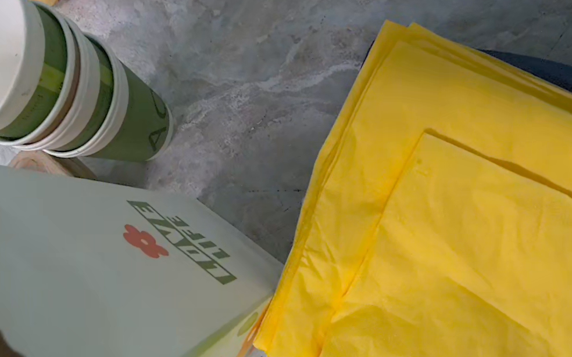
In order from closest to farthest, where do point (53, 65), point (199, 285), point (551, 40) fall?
point (199, 285), point (53, 65), point (551, 40)

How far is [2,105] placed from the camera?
177 millimetres

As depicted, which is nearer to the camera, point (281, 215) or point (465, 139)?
point (465, 139)

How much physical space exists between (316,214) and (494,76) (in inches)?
4.47

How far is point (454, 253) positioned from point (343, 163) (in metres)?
0.08

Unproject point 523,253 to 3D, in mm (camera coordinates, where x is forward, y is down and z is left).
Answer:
(252, 39, -125)

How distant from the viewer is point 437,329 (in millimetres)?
253

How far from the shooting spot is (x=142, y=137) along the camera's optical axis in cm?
31.1

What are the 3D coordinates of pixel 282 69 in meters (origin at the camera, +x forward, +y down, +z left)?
(0.351, -0.088, 0.006)

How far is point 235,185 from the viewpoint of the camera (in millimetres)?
348

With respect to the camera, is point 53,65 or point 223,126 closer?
point 53,65

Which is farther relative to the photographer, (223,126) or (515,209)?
(223,126)

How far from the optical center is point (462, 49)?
0.797 ft

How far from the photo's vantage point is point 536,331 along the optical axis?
259 millimetres

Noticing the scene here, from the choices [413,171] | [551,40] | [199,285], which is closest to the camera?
[199,285]

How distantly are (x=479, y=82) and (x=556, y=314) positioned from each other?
0.421ft

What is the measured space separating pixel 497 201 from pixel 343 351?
0.379 feet

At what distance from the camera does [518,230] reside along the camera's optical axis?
0.820 feet

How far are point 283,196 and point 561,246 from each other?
173 mm

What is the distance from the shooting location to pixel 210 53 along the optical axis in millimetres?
366

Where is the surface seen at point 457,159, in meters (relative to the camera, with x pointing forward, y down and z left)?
(0.245, -0.009, -0.090)

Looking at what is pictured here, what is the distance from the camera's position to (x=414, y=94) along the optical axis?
0.24 m

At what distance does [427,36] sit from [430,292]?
0.448 feet
